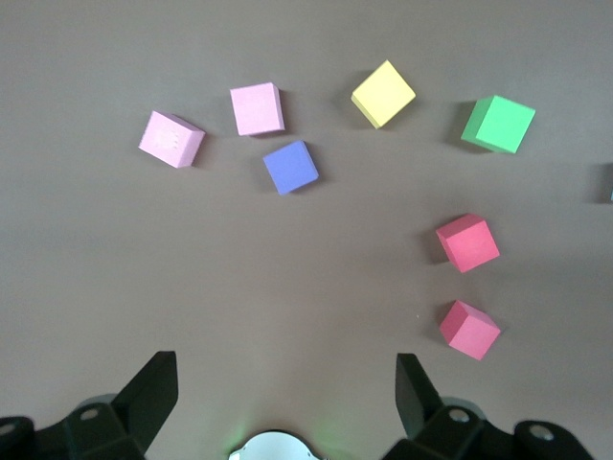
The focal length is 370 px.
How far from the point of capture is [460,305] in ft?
2.013

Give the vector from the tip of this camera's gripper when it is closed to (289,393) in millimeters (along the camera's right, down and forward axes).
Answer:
(-27, 237, 530)

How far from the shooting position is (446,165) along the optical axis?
1.911 feet

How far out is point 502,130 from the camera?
506mm

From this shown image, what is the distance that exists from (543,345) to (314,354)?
401mm

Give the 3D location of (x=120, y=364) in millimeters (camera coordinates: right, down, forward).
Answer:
(-362, 249, 704)

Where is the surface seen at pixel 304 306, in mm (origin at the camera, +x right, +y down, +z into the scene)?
(-10, 126, 652)

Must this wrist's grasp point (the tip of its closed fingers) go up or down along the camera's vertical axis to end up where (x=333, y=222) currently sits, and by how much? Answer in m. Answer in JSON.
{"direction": "up", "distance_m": 0.081}

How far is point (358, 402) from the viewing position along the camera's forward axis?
690 millimetres

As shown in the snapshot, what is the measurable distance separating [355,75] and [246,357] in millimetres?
519

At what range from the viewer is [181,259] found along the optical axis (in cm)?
64.5

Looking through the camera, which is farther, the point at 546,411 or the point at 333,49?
the point at 546,411

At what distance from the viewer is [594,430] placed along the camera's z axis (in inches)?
26.52

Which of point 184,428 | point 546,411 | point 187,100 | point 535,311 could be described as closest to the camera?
point 187,100

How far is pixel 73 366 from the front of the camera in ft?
2.333

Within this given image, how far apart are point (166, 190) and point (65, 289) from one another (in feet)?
0.907

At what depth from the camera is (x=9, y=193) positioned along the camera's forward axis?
63.6 cm

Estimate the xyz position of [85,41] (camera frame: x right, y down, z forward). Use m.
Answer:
(-0.348, -0.299, 0.571)

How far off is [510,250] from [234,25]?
22.10 inches

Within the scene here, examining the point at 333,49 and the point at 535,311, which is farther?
the point at 535,311

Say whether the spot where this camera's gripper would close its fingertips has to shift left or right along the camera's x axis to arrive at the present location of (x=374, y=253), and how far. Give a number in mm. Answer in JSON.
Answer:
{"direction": "right", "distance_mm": 120}

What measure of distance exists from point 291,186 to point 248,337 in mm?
300

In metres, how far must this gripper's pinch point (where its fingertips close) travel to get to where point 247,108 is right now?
0.438

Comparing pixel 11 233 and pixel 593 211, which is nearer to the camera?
pixel 593 211

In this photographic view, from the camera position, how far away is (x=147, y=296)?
0.666m

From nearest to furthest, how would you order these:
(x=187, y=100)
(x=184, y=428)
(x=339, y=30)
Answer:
(x=339, y=30) → (x=187, y=100) → (x=184, y=428)

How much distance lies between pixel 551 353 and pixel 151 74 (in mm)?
814
